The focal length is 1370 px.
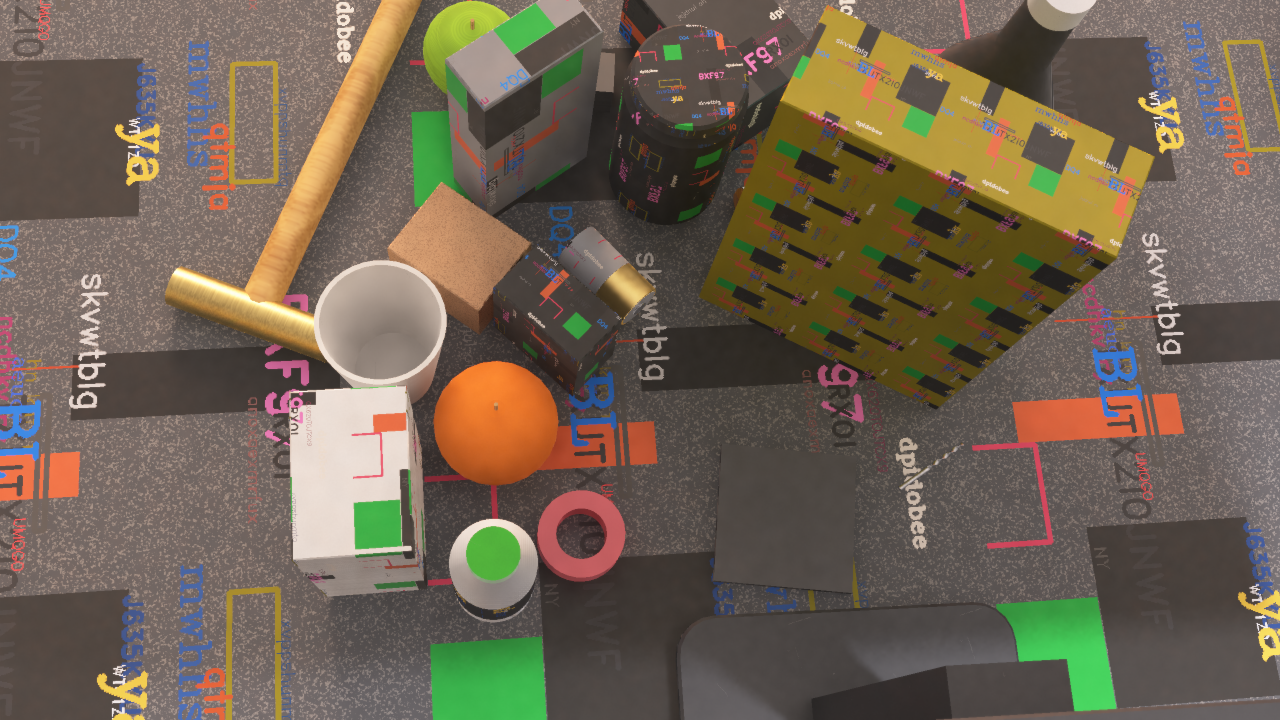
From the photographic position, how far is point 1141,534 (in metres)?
0.916

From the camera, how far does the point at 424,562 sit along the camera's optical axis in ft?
2.753

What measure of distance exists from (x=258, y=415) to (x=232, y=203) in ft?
0.490

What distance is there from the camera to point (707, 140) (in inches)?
32.52

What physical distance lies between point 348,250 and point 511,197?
0.115 meters

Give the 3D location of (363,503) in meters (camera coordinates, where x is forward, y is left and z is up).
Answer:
(0.720, 0.145, -0.075)

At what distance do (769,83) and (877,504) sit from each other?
0.946 feet

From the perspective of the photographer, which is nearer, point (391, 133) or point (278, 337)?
point (278, 337)

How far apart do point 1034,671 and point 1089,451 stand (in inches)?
14.31

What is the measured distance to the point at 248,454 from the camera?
2.865 ft

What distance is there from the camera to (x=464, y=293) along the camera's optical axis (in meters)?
0.866

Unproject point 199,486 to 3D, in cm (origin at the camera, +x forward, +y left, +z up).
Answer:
(86.4, 27.8, -8.0)

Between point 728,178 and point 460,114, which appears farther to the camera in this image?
point 728,178

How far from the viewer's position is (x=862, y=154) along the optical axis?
2.207ft

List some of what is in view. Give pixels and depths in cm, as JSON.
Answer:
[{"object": "box", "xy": [522, 102], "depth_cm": 80.1}, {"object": "jar", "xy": [677, 123], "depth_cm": 80.8}]

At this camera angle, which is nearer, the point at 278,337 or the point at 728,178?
the point at 278,337

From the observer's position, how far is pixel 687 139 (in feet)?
2.701

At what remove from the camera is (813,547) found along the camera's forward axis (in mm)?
886
